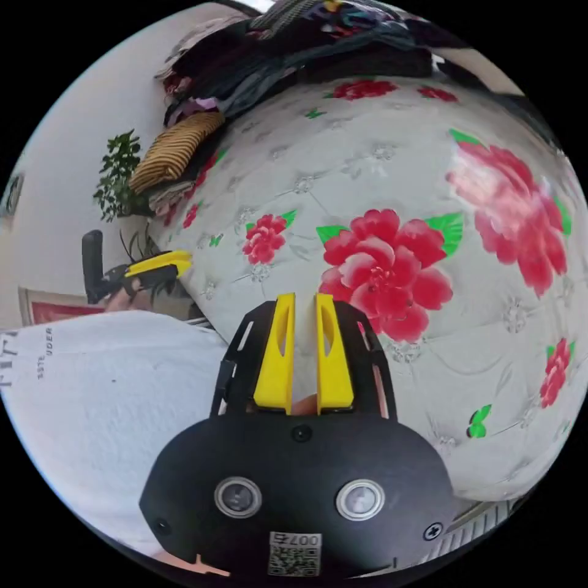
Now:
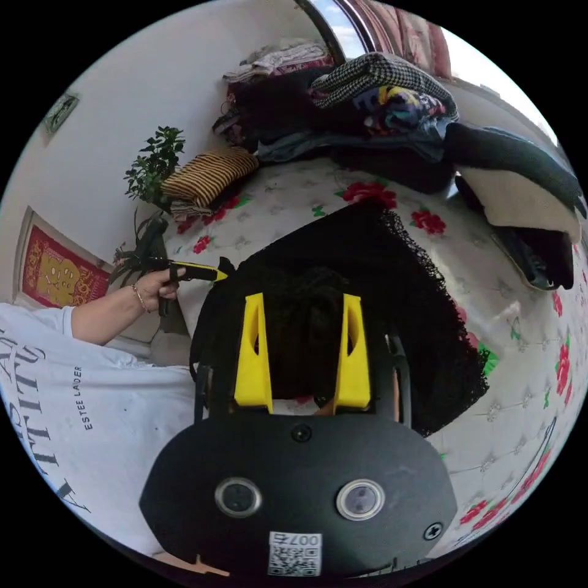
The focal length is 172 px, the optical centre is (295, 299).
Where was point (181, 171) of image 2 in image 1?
[145, 158]
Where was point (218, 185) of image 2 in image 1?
[188, 147]
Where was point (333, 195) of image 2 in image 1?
[322, 99]
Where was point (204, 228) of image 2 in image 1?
[189, 201]
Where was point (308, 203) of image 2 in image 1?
[297, 114]
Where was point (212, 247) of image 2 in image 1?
[202, 210]
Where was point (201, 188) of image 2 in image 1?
[169, 157]
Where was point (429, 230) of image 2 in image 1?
[445, 98]
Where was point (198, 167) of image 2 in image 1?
[160, 145]
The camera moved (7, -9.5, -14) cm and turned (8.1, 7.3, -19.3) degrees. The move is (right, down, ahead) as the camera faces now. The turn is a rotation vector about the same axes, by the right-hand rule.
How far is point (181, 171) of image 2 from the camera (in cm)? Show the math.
Same point in image 1: (145, 158)
Lens distortion: too large to triangulate
Depth by eye ≈ 50.8 cm
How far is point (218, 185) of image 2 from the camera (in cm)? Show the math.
Same point in image 1: (188, 147)
Lens distortion: too large to triangulate
Depth by eye ≈ 53.2 cm
